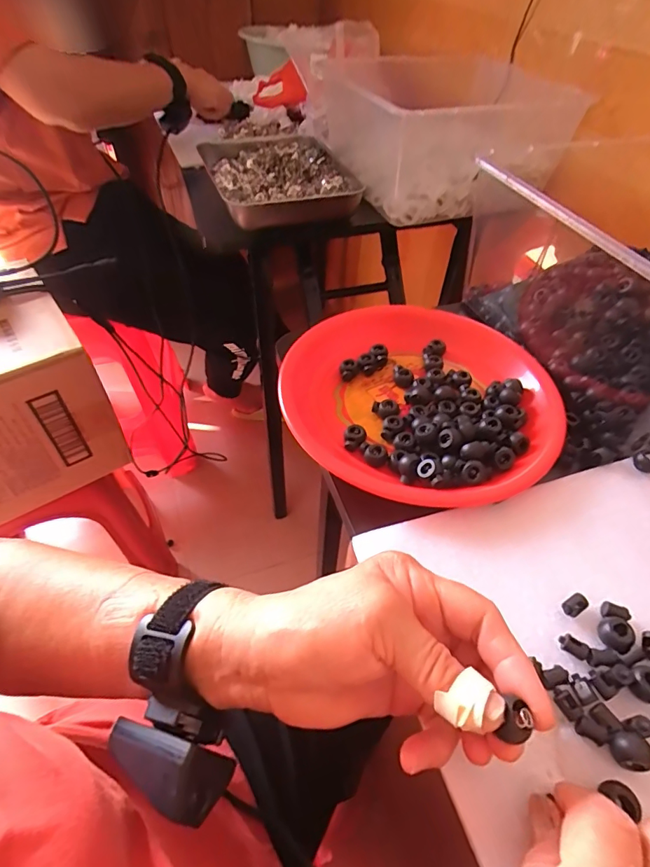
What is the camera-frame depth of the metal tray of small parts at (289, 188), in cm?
69.2
